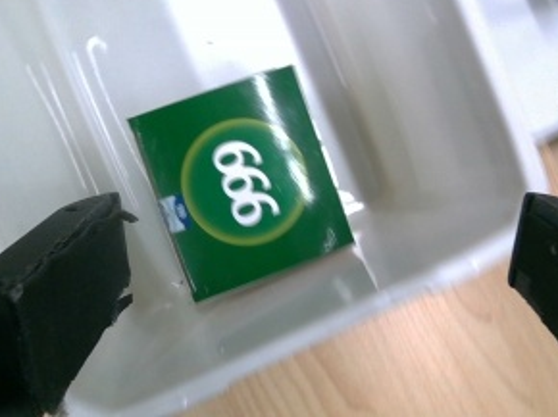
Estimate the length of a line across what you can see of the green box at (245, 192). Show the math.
Physical size ~ 9.2 cm
Edge pixels: (209, 92), (275, 272)
Size in pixels = sqrt((275 - 209)**2 + (272 - 92)**2) = 192 px
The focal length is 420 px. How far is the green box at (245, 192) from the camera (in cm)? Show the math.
Depth = focal length * physical size / size in pixels = 420 * 9.2 / 192 = 20.1 cm
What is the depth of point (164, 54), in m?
0.249
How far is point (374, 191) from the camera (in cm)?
25.9
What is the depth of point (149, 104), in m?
0.249
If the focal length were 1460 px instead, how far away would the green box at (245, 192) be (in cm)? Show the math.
Depth = focal length * physical size / size in pixels = 1460 * 9.2 / 192 = 70.0 cm
